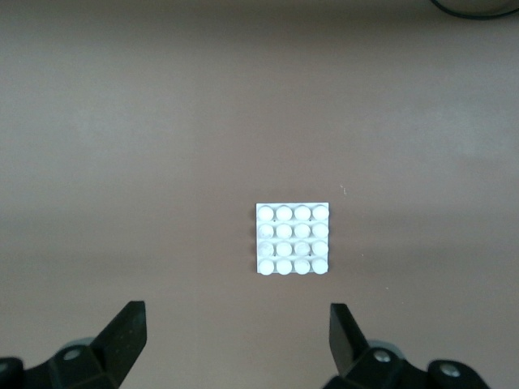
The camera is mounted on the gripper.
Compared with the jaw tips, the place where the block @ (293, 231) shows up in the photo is higher.
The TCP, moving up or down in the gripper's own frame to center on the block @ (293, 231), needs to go 49 mm down.
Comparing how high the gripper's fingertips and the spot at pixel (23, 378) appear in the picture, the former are higher.
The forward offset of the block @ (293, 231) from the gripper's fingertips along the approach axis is 389 mm.
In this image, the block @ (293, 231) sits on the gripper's right.
